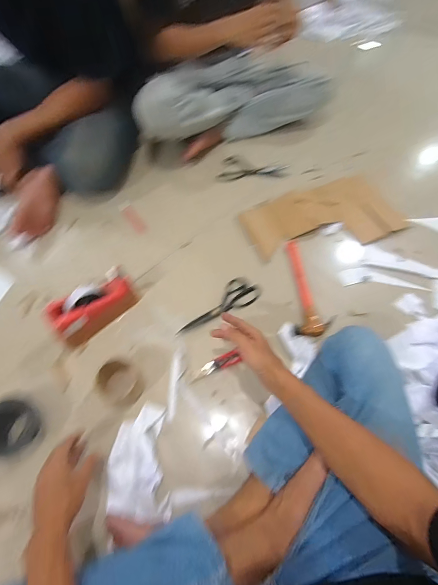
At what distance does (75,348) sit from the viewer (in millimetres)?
674

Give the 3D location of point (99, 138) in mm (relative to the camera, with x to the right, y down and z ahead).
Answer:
(-346, -447, 872)

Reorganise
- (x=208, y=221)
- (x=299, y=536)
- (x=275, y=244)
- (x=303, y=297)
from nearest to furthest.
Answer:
1. (x=299, y=536)
2. (x=303, y=297)
3. (x=275, y=244)
4. (x=208, y=221)

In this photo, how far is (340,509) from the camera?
0.422m

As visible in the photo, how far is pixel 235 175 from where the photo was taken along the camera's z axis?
3.216ft

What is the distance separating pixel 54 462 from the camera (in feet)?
1.567

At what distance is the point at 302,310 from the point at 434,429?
337mm

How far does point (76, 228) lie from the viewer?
0.867 m

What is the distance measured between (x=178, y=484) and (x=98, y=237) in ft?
2.136

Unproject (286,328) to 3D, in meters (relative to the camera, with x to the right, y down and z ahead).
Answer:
(0.156, 0.084, 0.700)

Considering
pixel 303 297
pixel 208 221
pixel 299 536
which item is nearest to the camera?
pixel 299 536

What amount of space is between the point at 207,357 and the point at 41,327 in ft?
1.404

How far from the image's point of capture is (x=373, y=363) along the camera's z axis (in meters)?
0.533

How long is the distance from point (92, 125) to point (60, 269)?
41.7 centimetres

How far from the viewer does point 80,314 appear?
25.09 inches

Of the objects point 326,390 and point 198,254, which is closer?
point 326,390

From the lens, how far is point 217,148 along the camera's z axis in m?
1.089

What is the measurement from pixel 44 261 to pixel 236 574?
789mm

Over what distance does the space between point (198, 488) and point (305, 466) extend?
0.674ft

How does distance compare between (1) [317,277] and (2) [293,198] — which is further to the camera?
(2) [293,198]

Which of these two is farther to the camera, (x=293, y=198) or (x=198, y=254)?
(x=293, y=198)

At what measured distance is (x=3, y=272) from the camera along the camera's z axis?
0.791 metres

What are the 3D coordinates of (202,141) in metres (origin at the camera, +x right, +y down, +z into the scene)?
(-0.058, -0.521, 1.037)
